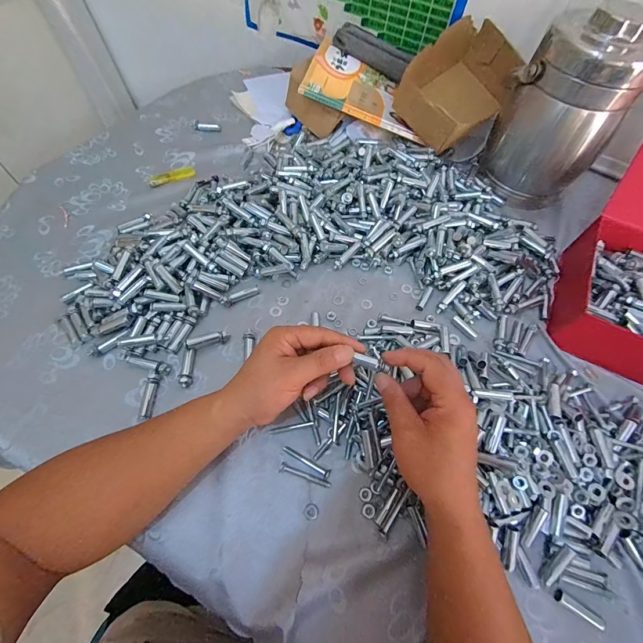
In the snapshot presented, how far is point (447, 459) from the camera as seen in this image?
256mm

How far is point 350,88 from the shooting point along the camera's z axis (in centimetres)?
60.9

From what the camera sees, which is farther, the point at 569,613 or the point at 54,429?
the point at 54,429

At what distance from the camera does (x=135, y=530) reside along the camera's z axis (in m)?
0.296

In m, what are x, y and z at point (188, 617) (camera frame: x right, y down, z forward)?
(-0.164, 0.364, 0.402)

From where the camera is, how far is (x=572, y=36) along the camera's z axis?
0.413 m

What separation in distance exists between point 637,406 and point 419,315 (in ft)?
0.912

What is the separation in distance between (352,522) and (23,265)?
1.782 feet

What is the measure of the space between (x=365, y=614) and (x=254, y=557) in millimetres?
112

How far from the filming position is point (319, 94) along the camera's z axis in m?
0.573

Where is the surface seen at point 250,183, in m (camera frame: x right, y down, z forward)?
(-0.111, -0.217, 0.515)

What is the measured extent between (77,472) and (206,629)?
0.876ft

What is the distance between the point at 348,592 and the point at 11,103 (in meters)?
1.349

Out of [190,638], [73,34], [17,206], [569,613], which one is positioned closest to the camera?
[569,613]

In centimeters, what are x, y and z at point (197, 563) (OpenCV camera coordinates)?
(-11.7, 22.8, 30.8)

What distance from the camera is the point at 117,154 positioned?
0.582m

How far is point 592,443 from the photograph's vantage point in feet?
1.147

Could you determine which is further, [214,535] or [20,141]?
[20,141]

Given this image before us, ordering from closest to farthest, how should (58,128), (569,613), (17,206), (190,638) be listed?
(569,613) → (190,638) → (17,206) → (58,128)

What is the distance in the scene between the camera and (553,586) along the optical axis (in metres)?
0.308

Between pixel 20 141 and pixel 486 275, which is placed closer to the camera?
pixel 486 275

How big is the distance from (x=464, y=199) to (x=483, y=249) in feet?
0.359

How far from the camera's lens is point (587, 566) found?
317 mm
